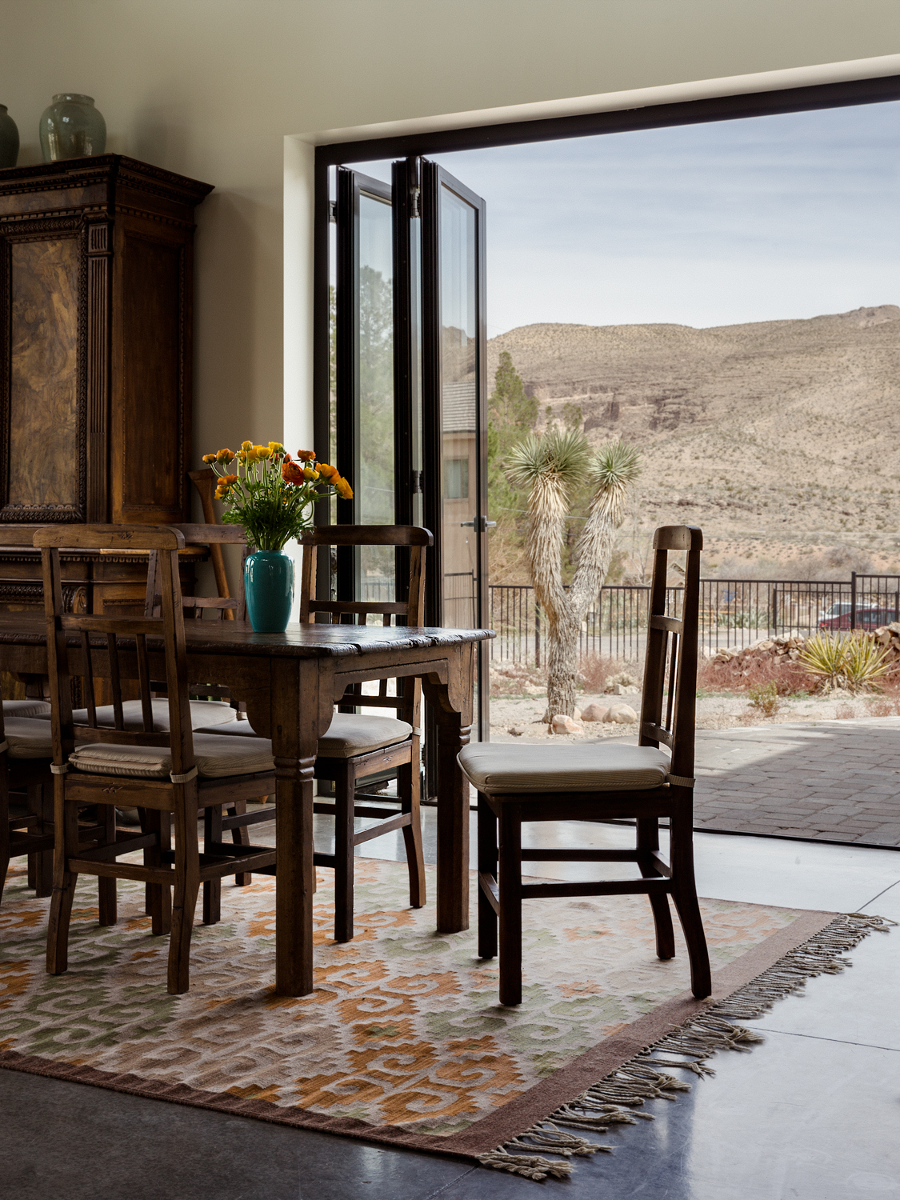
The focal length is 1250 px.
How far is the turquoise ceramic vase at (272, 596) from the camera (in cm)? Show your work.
Opposite edges: (269, 550), (269, 632)
True size ≈ 19.9 cm
Apparent size = 632 - 550 = 82 px
Distance = focal length * true size / apparent size = 1250 * 19.9 / 82 = 303.4 cm
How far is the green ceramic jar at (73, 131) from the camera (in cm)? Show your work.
Opposite edges: (72, 93), (72, 158)
True size ≈ 24.3 cm
Apparent size = 158 - 93 = 65 px
Distance = focal length * true size / apparent size = 1250 * 24.3 / 65 = 467.3 cm
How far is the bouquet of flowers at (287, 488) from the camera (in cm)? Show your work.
Opposite edges: (215, 493), (353, 494)
True size ≈ 33.5 cm
Apparent size = sqrt((353 - 215)^2 + (494 - 493)^2) = 138 px
Distance = focal length * true size / apparent size = 1250 * 33.5 / 138 = 303.4 cm
